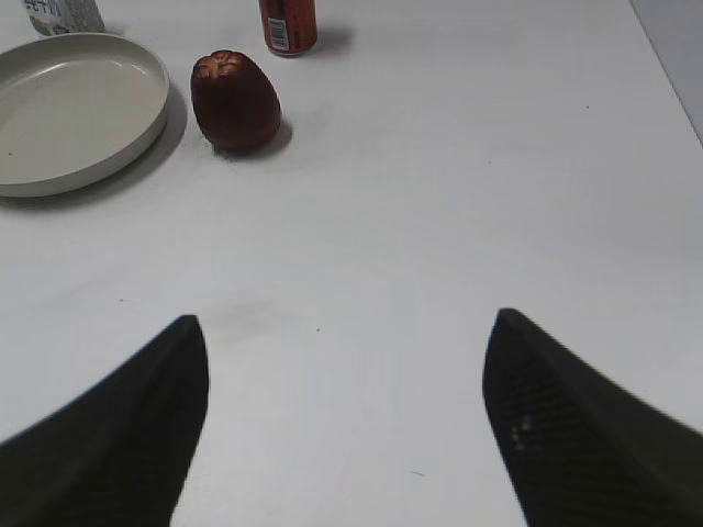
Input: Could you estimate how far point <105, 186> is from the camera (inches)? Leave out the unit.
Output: 18.6
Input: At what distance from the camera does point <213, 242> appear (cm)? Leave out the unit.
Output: 42.7
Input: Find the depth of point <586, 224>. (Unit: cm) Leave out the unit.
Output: 39.6
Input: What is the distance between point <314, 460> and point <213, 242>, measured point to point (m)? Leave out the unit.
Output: 0.189
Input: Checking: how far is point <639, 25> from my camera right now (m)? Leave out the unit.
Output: 0.539
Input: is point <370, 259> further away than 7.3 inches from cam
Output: yes
